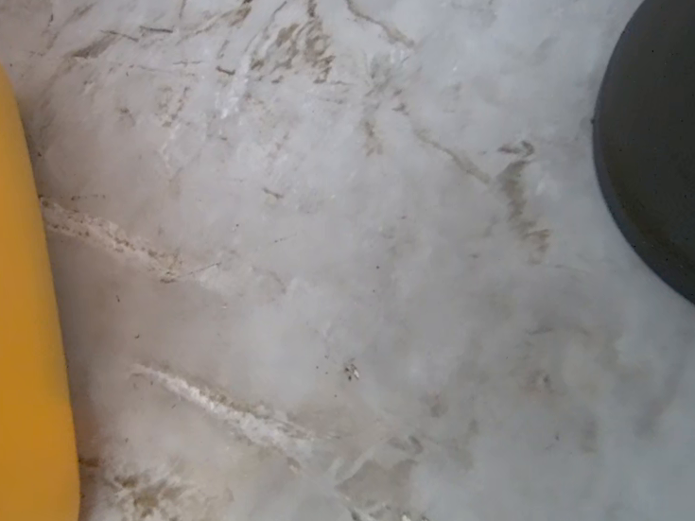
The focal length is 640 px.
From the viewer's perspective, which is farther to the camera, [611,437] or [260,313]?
[260,313]

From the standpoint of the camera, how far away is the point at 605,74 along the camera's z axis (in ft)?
0.66

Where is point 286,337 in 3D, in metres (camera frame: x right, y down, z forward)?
(-0.020, 0.023, 0.197)

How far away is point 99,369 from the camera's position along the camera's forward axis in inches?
8.29

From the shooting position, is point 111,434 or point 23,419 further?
point 111,434

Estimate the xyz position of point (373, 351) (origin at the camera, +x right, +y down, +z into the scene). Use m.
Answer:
(0.007, 0.026, 0.188)

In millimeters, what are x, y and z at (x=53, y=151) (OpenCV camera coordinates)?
(-119, -40, 251)

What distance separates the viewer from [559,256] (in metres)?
0.18

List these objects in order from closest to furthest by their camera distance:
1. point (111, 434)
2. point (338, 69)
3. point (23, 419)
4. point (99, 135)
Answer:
point (23, 419), point (111, 434), point (338, 69), point (99, 135)

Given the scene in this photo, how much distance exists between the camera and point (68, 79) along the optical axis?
261mm

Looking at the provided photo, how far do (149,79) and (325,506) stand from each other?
6.53 inches

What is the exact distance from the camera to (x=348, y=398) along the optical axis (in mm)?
185

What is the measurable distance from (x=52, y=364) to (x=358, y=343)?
96 mm

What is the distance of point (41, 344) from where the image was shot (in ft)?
0.62

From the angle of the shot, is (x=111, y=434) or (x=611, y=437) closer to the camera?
(x=611, y=437)

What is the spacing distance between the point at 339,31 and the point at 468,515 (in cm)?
15.6

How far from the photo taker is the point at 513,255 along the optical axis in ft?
0.61

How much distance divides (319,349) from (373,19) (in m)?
0.11

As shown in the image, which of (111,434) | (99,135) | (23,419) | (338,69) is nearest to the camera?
(23,419)

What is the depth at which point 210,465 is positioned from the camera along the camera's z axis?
18.9 centimetres

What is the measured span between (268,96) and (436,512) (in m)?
0.14

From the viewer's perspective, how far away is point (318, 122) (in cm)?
22.1

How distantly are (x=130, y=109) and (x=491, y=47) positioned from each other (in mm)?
134
